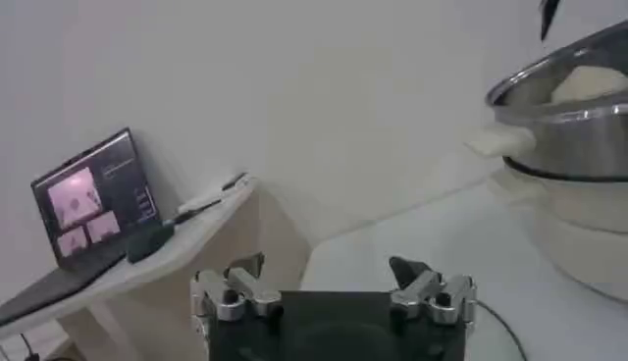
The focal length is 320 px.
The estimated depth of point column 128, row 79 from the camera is 760 mm.
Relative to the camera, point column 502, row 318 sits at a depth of 371 mm.
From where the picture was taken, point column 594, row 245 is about 310 mm away.
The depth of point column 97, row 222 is 830 mm.
